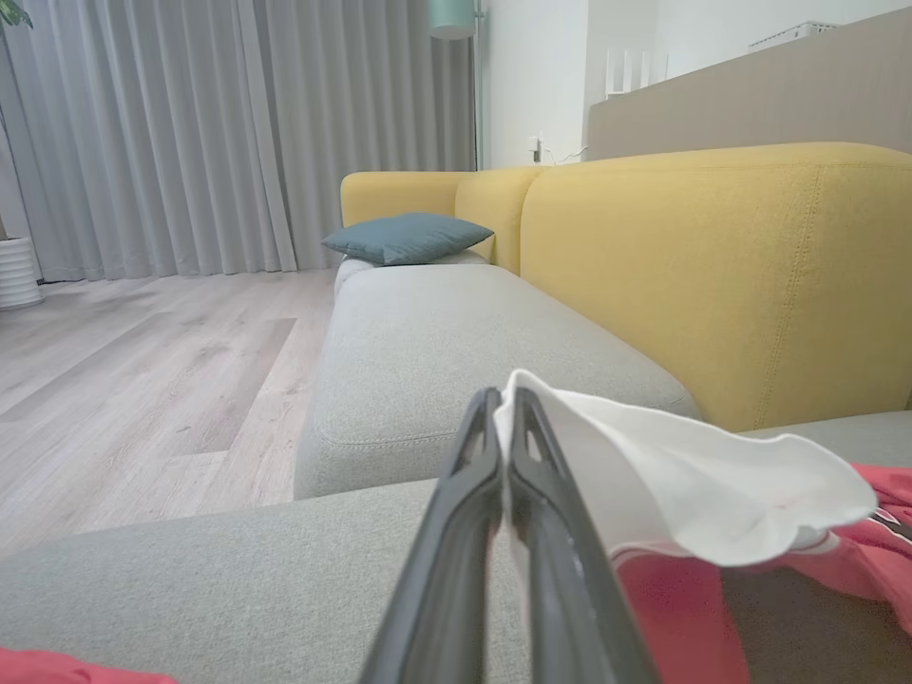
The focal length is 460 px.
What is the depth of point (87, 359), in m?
1.697
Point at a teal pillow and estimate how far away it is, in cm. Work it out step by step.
Position in the image: (408, 237)
Edges: (322, 243), (492, 235)
Size in pixels = √((492 - 322)² + (243 - 235)²) = 170 px
True size ≈ 65.0 cm
Distance = focal length · true size / size in pixels = 460 · 65.0 / 170 = 175.9 cm
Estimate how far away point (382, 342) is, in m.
0.798
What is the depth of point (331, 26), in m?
2.996
